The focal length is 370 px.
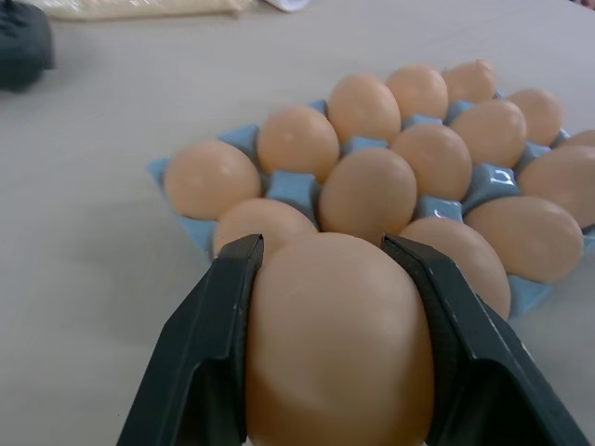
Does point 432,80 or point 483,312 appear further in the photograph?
point 432,80

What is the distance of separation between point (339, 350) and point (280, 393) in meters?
0.013

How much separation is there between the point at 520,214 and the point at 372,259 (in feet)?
0.339

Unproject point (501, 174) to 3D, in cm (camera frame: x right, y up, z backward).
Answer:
(9.9, 2.4, -17.5)

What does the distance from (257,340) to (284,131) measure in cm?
11.0

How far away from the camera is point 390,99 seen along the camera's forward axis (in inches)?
7.51

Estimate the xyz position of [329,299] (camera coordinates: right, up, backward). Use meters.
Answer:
(0.006, -0.014, -0.067)

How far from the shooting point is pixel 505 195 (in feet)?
0.550

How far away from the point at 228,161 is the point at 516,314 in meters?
0.125

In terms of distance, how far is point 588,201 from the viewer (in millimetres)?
159

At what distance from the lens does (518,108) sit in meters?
0.193

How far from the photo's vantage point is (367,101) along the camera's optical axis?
0.608ft

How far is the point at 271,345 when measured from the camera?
65 mm

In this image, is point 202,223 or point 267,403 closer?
point 267,403

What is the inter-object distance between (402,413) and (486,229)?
0.111 m

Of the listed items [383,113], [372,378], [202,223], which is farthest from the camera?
[383,113]

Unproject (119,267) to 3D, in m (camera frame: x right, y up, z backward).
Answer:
(-0.078, -0.019, -0.159)

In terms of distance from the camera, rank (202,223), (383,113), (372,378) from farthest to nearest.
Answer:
(383,113) > (202,223) > (372,378)

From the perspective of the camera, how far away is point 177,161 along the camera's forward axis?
0.473 feet

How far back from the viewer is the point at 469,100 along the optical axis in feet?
0.763

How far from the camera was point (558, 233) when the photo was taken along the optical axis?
0.458 ft

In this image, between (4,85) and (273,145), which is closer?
(273,145)

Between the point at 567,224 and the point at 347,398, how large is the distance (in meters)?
0.130
